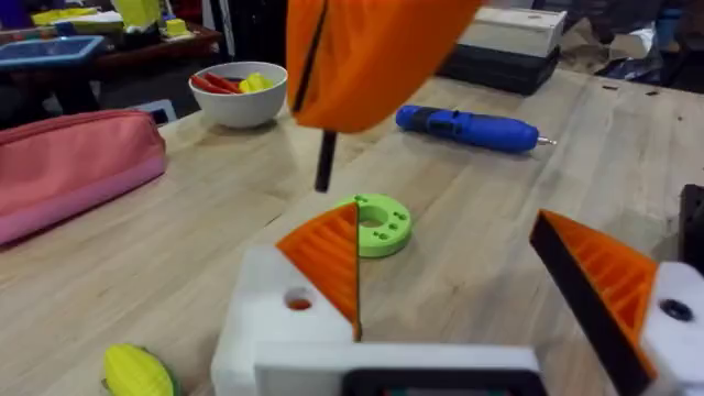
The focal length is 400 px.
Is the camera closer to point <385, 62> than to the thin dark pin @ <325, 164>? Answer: Yes.
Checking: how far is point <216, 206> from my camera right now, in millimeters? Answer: 480 mm or so.
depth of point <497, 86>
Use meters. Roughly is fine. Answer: Around 0.77 m.
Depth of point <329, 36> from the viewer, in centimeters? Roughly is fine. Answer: 10 cm.
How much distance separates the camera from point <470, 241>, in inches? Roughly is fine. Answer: It's roughly 17 in from the lens.
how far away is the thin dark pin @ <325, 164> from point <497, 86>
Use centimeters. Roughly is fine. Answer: Around 73 cm.
